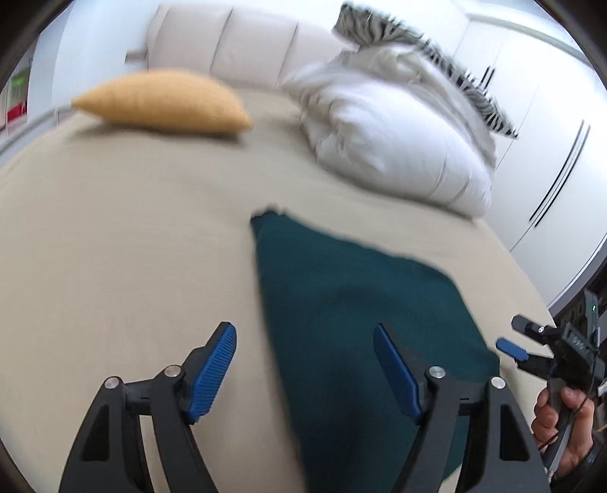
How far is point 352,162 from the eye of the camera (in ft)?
1.270

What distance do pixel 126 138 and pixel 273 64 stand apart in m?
1.228

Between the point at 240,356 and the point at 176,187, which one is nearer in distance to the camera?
the point at 240,356

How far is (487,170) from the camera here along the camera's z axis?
468 millimetres

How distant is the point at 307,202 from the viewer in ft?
1.019

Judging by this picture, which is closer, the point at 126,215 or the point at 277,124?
the point at 126,215

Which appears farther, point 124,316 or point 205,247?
point 205,247

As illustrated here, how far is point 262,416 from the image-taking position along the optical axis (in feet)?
0.389

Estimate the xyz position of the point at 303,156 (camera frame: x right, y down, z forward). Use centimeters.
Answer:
(0.0, -22.5, 45.4)

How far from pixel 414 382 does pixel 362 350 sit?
0.078 m

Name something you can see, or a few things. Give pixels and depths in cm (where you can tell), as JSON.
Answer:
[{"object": "mustard cushion", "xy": [163, 102], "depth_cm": 28.5}, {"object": "dark teal knit garment", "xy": [353, 311], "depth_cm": 15.7}, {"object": "beige bed sheet", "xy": [125, 243], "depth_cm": 16.4}, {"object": "zebra-print cloth", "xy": [436, 61]}]

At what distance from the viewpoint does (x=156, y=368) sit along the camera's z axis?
0.114 meters

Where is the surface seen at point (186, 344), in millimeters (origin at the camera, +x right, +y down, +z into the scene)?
(-77, 53, 133)

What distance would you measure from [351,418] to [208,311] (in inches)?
4.66

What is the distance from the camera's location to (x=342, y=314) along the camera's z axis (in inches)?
6.05

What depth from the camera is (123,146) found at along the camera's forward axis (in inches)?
10.67

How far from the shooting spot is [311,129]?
552mm

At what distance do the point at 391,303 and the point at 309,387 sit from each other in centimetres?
8.9
